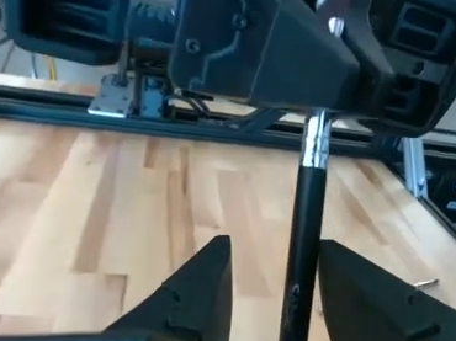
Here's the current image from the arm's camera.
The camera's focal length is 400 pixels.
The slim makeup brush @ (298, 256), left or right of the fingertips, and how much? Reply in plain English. Laterally, the slim makeup brush @ (298, 256) lies away from the gripper tips by 4 mm right.
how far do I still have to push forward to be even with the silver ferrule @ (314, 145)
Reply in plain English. The approach-axis offset between the TCP and the silver ferrule @ (314, 145) is 6 mm.
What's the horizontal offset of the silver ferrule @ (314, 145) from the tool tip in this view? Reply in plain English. The lateral offset of the silver ferrule @ (314, 145) from the gripper fingertips is 9 mm right.
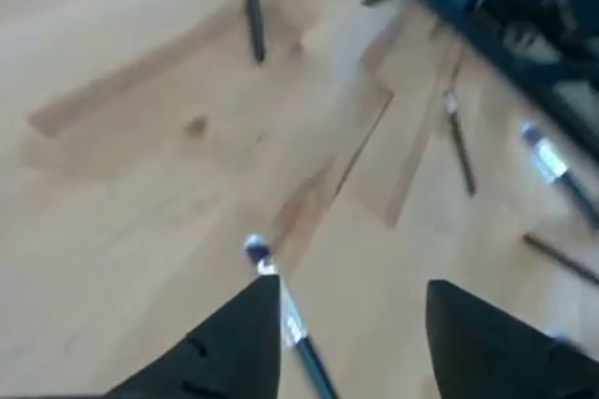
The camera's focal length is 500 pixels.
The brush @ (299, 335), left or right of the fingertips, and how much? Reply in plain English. Laterally, the brush @ (299, 335) lies away from the gripper tips by 17 mm left.
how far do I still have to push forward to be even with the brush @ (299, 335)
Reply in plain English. The approach-axis offset between the TCP and the brush @ (299, 335) is 72 mm.
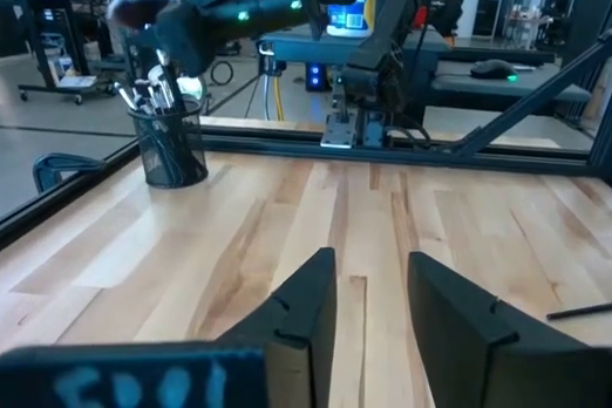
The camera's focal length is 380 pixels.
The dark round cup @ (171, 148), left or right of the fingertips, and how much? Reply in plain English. Laterally, the dark round cup @ (171, 148) lies away from the gripper tips by 229 mm left.
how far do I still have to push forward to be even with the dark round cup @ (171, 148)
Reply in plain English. The approach-axis offset between the TCP and the dark round cup @ (171, 148) is 379 mm.
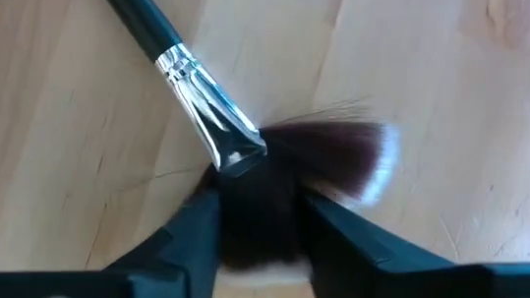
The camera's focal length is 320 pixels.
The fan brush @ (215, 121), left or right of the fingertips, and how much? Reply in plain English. Laterally, the fan brush @ (215, 121) lies away from the gripper tips by 15 mm left.
